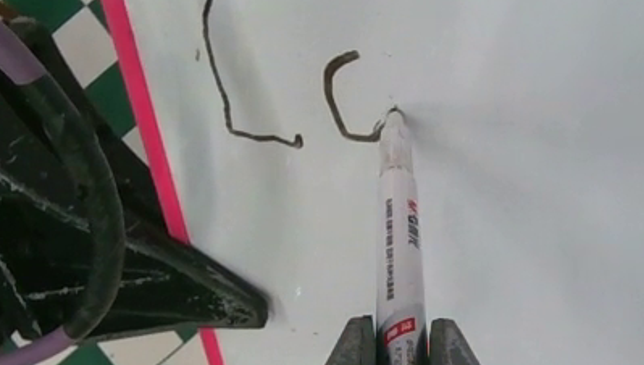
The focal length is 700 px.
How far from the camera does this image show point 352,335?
0.410ft

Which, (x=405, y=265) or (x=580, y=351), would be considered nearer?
(x=405, y=265)

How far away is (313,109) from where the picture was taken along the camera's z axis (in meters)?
0.20

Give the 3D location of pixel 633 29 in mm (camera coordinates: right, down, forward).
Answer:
(76, -37, 163)

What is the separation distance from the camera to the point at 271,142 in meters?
0.21

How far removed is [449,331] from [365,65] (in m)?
0.09

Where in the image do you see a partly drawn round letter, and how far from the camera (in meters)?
(339, 104), 0.197 meters

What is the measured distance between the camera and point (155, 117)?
8.48 inches

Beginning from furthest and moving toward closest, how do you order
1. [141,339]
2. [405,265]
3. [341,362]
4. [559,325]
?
[141,339] > [559,325] > [405,265] > [341,362]

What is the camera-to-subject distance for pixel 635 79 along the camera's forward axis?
0.17 meters

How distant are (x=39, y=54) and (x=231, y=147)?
0.247 ft

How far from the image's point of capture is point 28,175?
22.5cm

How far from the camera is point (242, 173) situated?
0.22 metres

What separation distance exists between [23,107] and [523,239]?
0.532 ft

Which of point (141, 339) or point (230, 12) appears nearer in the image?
point (230, 12)

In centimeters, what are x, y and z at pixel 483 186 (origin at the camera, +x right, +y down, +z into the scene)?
(4.8, 0.1, 20.3)

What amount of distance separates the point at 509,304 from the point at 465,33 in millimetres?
101

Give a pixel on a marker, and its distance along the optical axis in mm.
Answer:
(399, 249), 143 mm

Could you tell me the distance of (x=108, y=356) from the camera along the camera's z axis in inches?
15.49
